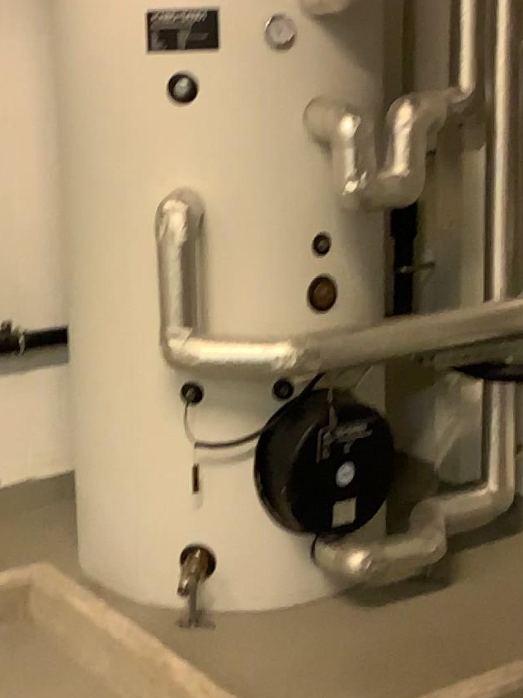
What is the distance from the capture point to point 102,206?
3.66 meters

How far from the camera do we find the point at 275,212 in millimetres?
3575

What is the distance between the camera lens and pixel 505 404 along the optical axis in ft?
13.7

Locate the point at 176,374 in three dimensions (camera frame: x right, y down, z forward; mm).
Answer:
(-234, 68, 3643)

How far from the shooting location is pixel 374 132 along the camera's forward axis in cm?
361

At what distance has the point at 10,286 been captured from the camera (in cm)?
448

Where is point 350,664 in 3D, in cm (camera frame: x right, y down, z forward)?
(23, 81, 345)

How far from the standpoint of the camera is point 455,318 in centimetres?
373

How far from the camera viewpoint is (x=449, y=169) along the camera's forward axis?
13.8 feet

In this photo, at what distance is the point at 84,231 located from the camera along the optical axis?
376 cm

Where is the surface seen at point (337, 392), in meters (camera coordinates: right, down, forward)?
(0.22, 0.13, 3.89)

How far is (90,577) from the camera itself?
395cm
